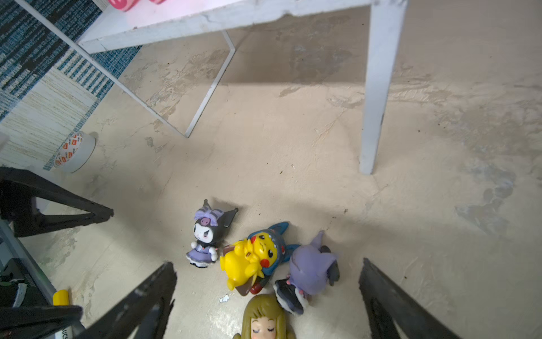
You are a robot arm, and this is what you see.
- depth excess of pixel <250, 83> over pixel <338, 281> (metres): 0.161
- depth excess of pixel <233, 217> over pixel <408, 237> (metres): 0.051
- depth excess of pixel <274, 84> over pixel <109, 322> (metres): 0.245
